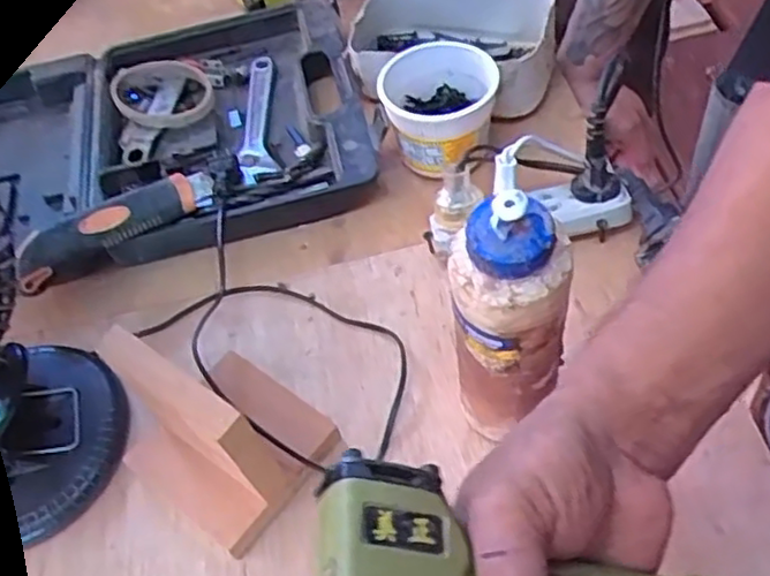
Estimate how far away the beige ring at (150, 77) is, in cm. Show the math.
Edge pixels: (110, 94), (214, 94)
Physical span across the line of sight ≈ 10.0 cm
Apparent span = 214 - 110 = 104 px
Focal length ≈ 780 px
Distance = focal length * physical span / apparent span = 780 * 10.0 / 104 = 75.0 cm
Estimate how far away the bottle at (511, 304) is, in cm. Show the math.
Edge pixels: (488, 196), (488, 438)
Physical span across the line of sight ≈ 13.5 cm
Apparent span = 438 - 196 = 242 px
Distance = focal length * physical span / apparent span = 780 * 13.5 / 242 = 43.5 cm
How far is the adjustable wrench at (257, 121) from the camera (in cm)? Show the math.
Edge pixels: (254, 59), (261, 176)
Physical span across the line of sight ≈ 11.1 cm
Apparent span = sqrt((261 - 254)^2 + (176 - 59)^2) = 117 px
Distance = focal length * physical span / apparent span = 780 * 11.1 / 117 = 74.0 cm
